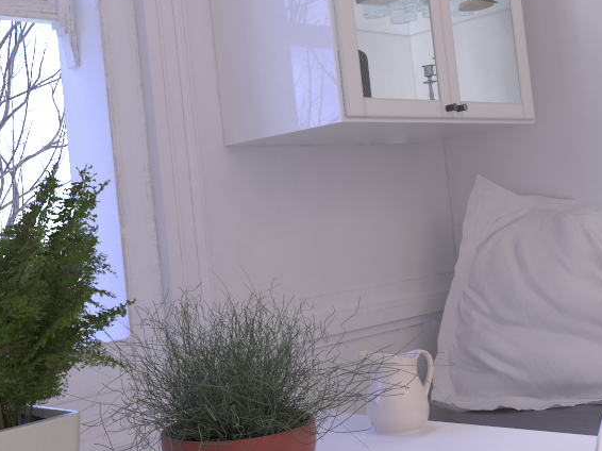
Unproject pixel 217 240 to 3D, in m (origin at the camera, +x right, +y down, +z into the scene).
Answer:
(-0.20, 0.04, 2.29)

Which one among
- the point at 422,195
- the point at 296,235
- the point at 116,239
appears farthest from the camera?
the point at 422,195

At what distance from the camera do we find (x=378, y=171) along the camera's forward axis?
2770 mm

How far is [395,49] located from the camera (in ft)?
7.27

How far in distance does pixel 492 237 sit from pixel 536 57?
54cm

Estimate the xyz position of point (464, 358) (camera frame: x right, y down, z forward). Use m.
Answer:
(0.45, 0.37, 2.68)

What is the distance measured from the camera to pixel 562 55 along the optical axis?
273 cm

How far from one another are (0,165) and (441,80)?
1577 millimetres

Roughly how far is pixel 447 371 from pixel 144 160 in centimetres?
109

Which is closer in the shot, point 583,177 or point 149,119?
point 149,119

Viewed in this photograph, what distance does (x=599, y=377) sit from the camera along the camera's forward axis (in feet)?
8.17

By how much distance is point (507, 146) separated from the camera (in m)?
2.87

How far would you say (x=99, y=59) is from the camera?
214 cm

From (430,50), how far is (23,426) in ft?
4.78

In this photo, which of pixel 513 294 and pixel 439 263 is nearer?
pixel 513 294

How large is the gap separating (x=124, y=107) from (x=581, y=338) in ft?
4.38

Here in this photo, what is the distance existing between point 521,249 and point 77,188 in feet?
5.56

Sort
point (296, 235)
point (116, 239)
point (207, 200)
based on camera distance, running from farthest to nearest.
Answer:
point (296, 235), point (207, 200), point (116, 239)

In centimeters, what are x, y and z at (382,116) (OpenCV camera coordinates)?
(18, -25, 216)

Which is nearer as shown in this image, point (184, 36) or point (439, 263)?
point (184, 36)

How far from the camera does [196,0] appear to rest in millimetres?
2299

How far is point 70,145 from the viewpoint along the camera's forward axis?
2238mm

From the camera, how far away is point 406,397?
68.8 inches
